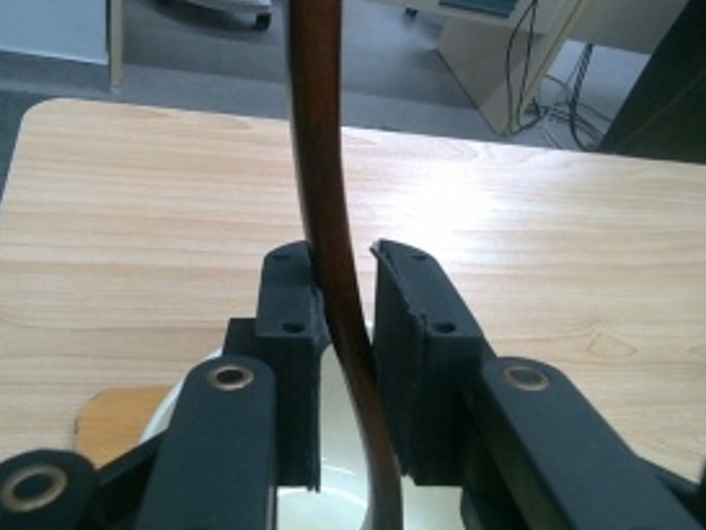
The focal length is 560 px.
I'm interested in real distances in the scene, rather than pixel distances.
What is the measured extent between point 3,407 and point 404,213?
0.230 metres

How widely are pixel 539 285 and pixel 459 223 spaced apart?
0.058 meters

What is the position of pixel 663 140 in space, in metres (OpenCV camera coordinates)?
(0.772, -0.313, 1.496)

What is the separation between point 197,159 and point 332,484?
7.79 inches

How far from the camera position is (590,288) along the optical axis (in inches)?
13.46

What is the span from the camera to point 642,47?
1687 mm

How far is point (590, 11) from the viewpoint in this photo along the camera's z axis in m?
1.567

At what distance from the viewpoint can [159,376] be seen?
21.2cm

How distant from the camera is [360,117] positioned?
1619 millimetres

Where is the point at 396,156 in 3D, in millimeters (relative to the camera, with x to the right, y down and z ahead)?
(28, -73, 380)

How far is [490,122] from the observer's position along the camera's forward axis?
5.979 feet

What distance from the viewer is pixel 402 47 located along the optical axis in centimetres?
205.6

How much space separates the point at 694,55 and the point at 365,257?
55.28 inches

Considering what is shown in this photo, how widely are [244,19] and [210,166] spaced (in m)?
1.722

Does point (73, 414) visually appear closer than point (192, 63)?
Yes

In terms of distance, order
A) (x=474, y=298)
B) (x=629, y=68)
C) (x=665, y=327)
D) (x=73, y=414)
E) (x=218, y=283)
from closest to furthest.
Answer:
1. (x=73, y=414)
2. (x=218, y=283)
3. (x=474, y=298)
4. (x=665, y=327)
5. (x=629, y=68)

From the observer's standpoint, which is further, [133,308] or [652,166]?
[652,166]

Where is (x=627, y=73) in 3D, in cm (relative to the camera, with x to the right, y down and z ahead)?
(87.7, -61.9, 190.7)

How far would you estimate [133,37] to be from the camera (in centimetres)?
154.4

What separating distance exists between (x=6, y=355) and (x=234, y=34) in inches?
68.20

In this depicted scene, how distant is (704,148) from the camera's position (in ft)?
4.998

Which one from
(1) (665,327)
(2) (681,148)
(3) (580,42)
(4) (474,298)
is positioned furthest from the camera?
(3) (580,42)

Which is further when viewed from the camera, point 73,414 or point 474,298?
point 474,298
